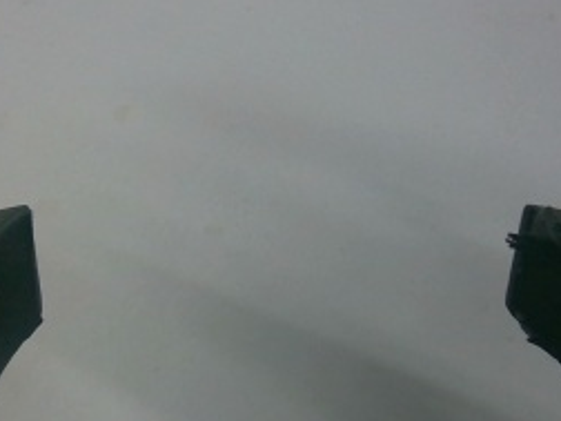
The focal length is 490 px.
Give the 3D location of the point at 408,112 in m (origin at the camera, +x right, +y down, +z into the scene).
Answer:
(0.042, -0.033, 0.166)

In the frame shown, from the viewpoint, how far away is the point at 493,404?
13.0 cm

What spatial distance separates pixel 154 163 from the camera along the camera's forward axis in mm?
163

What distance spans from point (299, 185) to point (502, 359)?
0.073m

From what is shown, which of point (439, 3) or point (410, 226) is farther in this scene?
point (439, 3)

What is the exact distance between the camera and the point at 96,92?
177mm

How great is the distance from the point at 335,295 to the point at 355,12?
0.109 meters

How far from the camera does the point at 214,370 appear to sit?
0.136m

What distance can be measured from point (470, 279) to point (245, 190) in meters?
0.071

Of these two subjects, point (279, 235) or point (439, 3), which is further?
point (439, 3)

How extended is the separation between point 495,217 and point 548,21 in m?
0.080

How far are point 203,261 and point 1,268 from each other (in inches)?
3.07

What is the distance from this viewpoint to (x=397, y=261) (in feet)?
0.479

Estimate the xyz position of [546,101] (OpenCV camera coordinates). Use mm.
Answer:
(85, -35, 165)

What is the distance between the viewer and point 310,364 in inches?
5.33

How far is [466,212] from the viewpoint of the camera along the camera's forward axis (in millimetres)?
151

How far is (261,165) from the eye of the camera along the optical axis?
161 millimetres

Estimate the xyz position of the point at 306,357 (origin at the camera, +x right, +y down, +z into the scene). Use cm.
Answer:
(0.7, 4.0, 13.6)

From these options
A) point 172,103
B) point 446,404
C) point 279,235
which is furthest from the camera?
point 172,103

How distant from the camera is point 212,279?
5.76 inches

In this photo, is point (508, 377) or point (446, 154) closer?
point (508, 377)

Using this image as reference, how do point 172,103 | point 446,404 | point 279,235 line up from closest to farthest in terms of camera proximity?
1. point 446,404
2. point 279,235
3. point 172,103

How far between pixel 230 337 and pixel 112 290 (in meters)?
0.040
